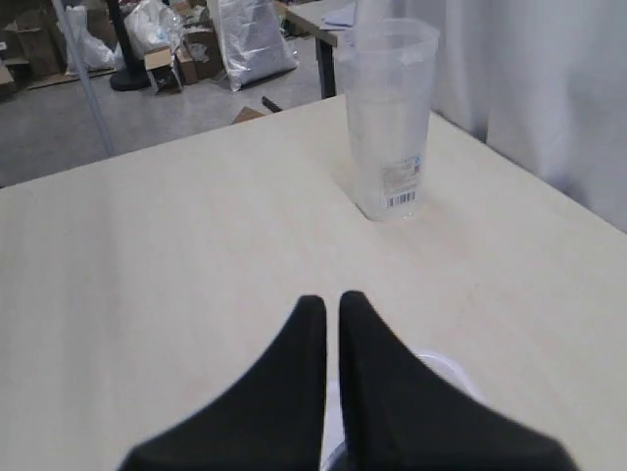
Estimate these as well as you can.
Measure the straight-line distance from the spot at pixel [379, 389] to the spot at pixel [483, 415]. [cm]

1.5 centimetres.

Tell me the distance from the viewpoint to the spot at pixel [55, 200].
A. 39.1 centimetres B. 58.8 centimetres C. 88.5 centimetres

B

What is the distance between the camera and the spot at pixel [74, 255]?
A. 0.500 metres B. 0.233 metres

A

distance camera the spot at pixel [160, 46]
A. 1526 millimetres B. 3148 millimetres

B

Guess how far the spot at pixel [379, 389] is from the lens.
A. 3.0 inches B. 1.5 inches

A

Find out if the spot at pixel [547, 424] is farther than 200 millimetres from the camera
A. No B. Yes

B

